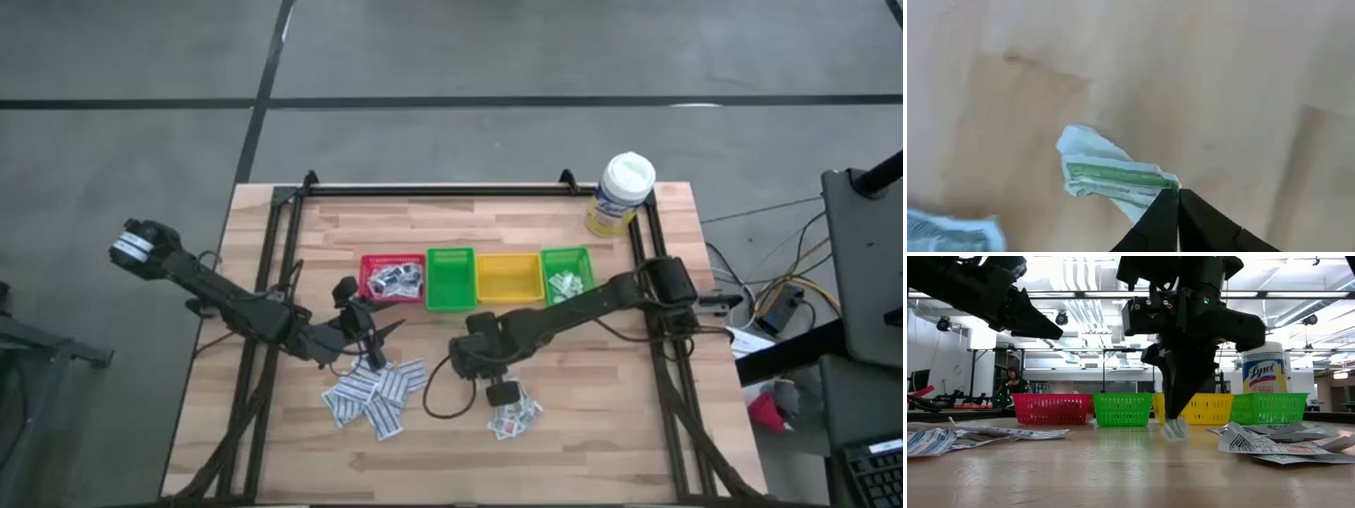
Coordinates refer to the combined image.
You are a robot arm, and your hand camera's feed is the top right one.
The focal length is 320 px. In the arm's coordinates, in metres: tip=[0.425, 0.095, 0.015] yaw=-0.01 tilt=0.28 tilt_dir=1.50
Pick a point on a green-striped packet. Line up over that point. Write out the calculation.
Green-striped packet: pixel (1108, 178)
Where the gripper would land: (1177, 193)
Gap right in the picture ≈ -0.028 m
Gap up in the picture ≈ 0.008 m
Picture right, in the arm's axes = (cos(yaw), sin(yaw)) = (cos(-0.01), sin(-0.01)) = (1.000, -0.010)
Picture up, in the arm's axes = (-sin(yaw), cos(yaw)) = (0.010, 1.000)
Move = gap right × picture right + gap up × picture up = -0.028 × (1.000, -0.010) + 0.008 × (0.010, 1.000) = (-0.028, 0.008) m
Target = tip + move = (0.425, 0.095) + (-0.028, 0.008) = (0.397, 0.103) m
Length of the move = √((-0.028)² + 0.008²) = 0.029 m
Lined up before the move (within 0.02 m)? 0.029 ≥ 0.02, so no
